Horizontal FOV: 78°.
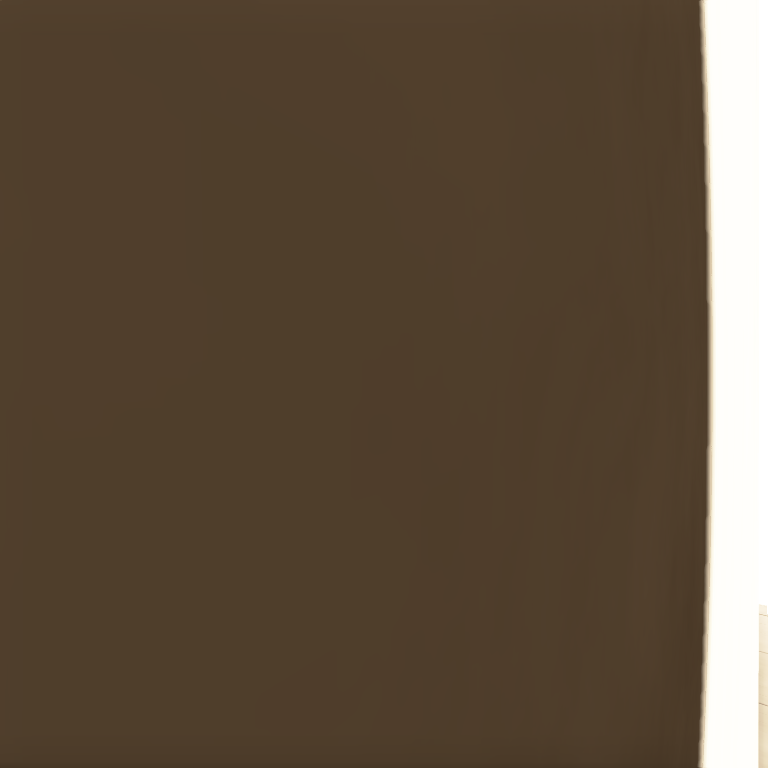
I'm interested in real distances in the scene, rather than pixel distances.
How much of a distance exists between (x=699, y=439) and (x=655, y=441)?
1.831 feet

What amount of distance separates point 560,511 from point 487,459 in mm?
116

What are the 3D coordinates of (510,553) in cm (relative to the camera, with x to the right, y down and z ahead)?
(6.6, 8.8, 24.6)

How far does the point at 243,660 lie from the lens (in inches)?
4.67

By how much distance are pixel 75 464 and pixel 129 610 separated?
1.29 inches

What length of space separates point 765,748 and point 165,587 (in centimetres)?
316.7

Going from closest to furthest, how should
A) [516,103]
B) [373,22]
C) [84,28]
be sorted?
[84,28] < [373,22] < [516,103]

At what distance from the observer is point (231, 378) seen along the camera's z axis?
0.380ft

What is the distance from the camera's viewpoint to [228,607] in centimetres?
11.5

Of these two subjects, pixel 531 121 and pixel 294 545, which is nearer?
pixel 294 545

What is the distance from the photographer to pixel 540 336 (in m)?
0.280

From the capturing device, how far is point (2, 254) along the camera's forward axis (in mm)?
81

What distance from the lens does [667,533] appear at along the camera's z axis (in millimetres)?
669

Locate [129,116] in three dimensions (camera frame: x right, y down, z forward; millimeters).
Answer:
(-52, -55, 97)

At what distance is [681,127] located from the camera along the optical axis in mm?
784

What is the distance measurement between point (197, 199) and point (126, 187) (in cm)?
1.6

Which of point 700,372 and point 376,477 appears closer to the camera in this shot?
point 376,477

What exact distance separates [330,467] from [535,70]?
26.5 cm

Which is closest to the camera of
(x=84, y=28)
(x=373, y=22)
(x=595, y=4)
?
(x=84, y=28)

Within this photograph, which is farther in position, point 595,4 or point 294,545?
point 595,4

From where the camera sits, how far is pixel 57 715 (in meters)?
0.087

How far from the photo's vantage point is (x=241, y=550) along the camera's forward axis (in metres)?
0.118

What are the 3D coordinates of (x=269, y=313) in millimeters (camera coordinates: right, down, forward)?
(-30, -19, 125)
